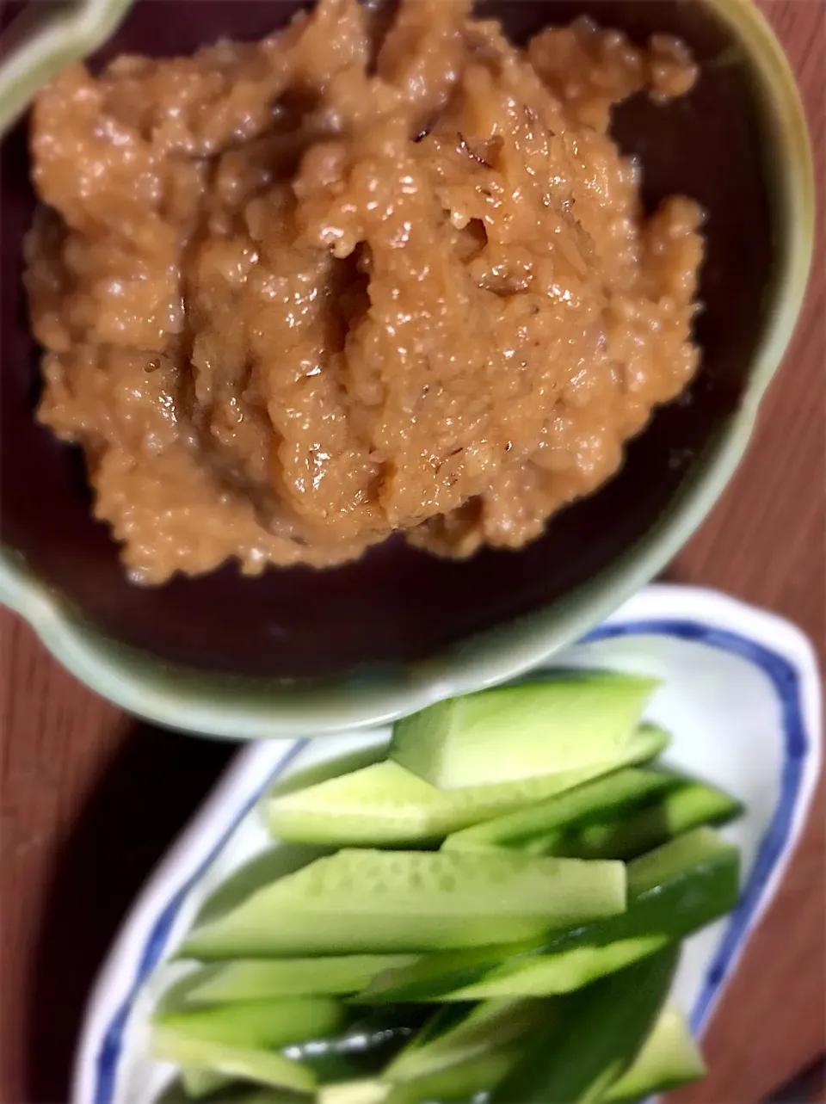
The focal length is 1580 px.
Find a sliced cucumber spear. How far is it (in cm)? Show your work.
Pixel: (411, 903)
Opposite edges: (189, 936), (623, 884)
Apparent size = √((623 - 189)² + (936 - 884)²) = 437 px
Actual size ≈ 6.3 cm
Distance = focal length × actual size / apparent size = 1580 × 6.3 / 437 = 22.8 cm
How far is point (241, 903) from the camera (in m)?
0.227
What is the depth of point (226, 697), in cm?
20.3
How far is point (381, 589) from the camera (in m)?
0.215
